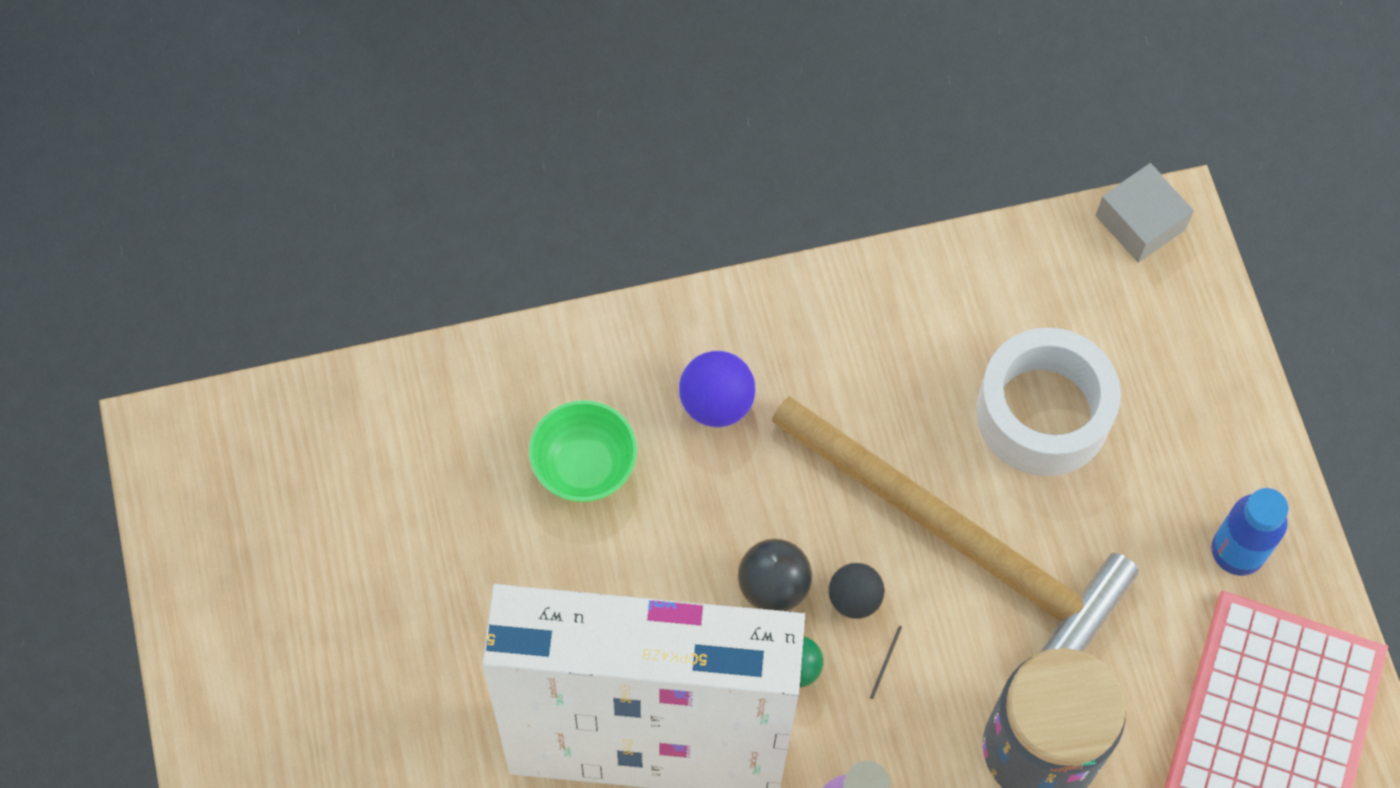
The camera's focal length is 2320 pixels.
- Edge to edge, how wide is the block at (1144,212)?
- Approx. 0.2ft.
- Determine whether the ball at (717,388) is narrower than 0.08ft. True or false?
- False.
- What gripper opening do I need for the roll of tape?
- Approx. 0.3ft.
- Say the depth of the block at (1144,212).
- Approx. 6.1ft.
